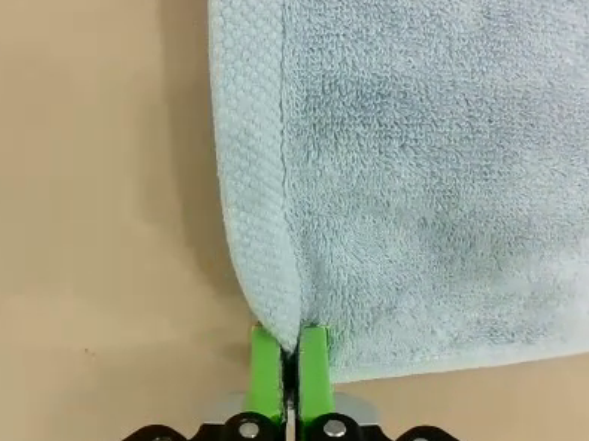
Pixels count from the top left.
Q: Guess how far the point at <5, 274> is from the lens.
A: 5.7 in.
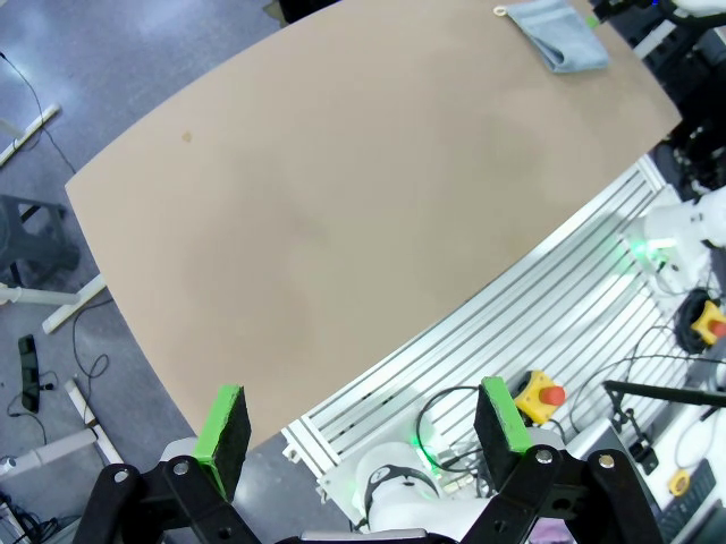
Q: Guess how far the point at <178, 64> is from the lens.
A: 62.7 in.
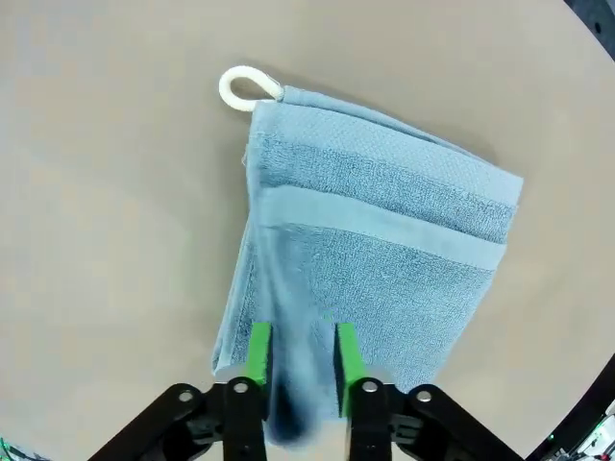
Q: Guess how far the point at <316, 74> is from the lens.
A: 6.6 in.
